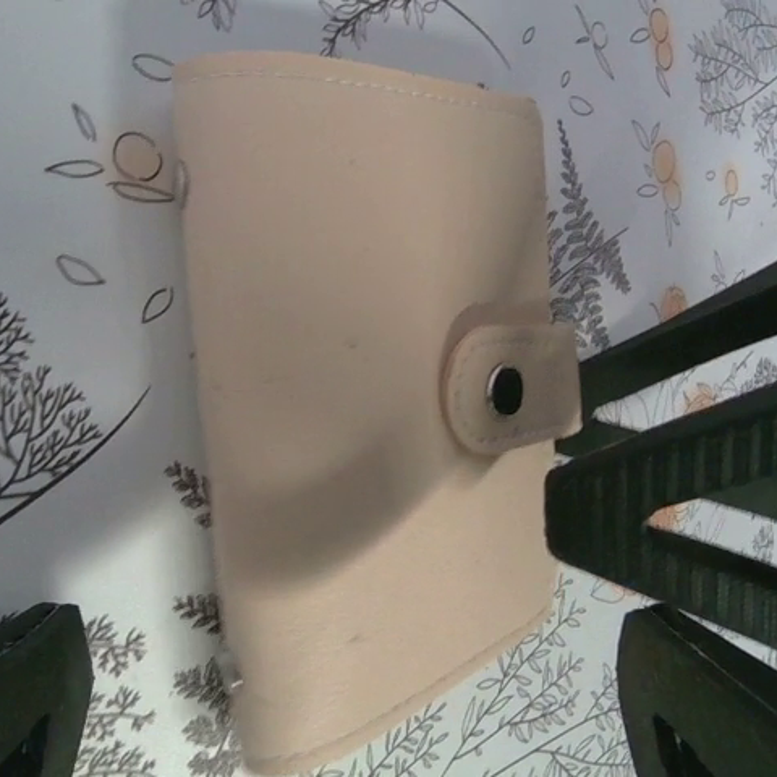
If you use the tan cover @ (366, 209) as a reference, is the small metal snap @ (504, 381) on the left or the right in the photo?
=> right
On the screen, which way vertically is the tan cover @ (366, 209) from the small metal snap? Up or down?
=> up
